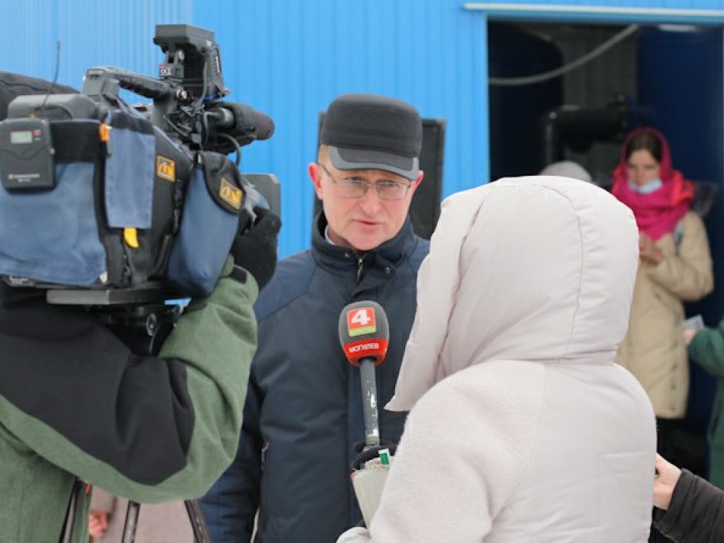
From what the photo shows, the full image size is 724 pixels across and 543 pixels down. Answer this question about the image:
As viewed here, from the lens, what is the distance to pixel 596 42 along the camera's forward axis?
9498 millimetres

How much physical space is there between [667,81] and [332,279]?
5311mm

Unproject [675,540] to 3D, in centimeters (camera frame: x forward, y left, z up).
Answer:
(247, -67, -57)

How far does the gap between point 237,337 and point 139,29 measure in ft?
12.0

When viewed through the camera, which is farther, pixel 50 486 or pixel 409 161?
pixel 409 161

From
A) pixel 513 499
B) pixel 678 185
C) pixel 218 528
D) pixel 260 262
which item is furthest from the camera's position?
pixel 678 185

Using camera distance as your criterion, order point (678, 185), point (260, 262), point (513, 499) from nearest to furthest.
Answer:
point (513, 499), point (260, 262), point (678, 185)

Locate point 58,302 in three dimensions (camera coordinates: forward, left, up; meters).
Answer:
(1.78, 0.47, -0.05)

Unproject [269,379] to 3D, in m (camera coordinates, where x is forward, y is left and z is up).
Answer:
(2.76, 0.22, -0.26)

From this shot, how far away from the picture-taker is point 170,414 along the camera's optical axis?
5.98 ft

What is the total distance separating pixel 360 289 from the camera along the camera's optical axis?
9.31ft

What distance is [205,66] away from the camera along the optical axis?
2.27 m

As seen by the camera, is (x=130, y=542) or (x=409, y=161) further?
(x=409, y=161)

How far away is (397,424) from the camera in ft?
8.90

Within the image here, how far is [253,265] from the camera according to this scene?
2069mm

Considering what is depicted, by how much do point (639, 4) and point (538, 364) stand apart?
420cm

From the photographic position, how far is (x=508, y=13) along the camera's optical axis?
5.47 meters

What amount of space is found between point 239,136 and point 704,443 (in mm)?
5308

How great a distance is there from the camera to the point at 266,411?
2764 mm

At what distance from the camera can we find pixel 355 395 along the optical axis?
2.72 m

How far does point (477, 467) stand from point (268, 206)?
0.70 metres

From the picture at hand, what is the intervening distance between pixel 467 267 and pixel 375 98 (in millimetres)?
1160

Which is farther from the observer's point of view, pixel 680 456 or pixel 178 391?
pixel 680 456
